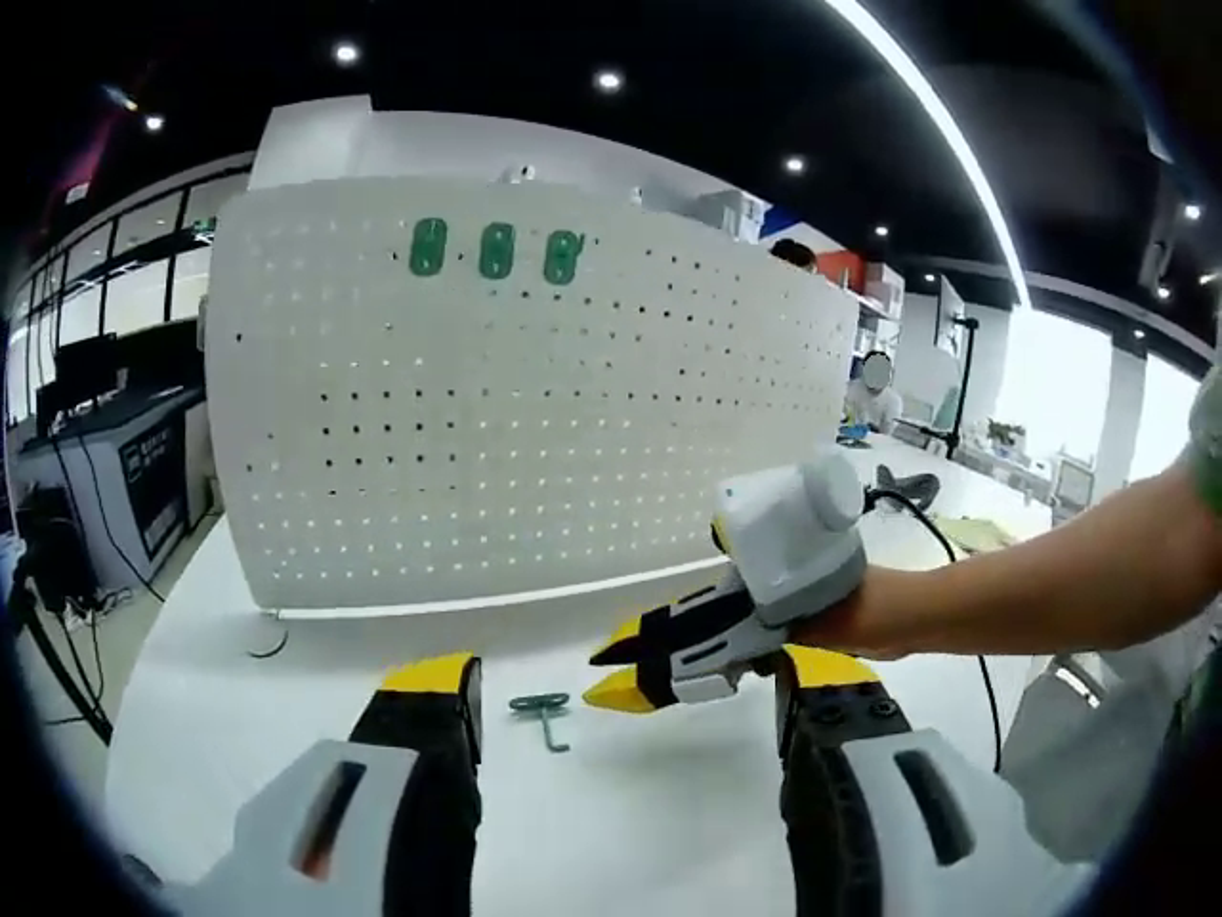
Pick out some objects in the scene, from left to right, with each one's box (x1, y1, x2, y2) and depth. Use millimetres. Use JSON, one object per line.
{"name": "white pegboard", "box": [206, 178, 857, 609], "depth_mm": 274}
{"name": "black computer monitor", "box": [934, 277, 964, 357], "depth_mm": 1439}

